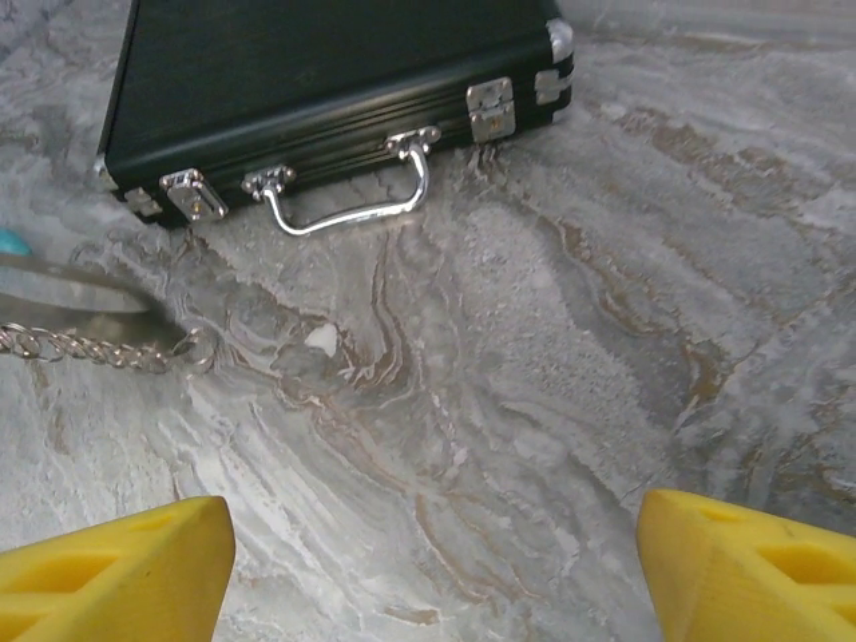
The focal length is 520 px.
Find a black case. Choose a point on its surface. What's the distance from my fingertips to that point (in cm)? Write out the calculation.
Where the fingertips would meet: at (435, 519), depth ~ 9.3 cm
Black case: at (245, 100), depth ~ 31.4 cm
Ahead = object depth - fingertip depth = 31.4 - 9.3 = 22.1 cm
Right of the fingertips ~ -11.3 cm
Down from the fingertips ~ -16.9 cm
Straight-line distance = sqrt(ahead**2 + right**2 + down**2) = sqrt(22.1**2 + (-11.3)**2 + (-16.9)**2) = 30.0 cm
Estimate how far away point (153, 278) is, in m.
0.35
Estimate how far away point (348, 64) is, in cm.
30.9
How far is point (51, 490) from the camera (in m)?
0.29
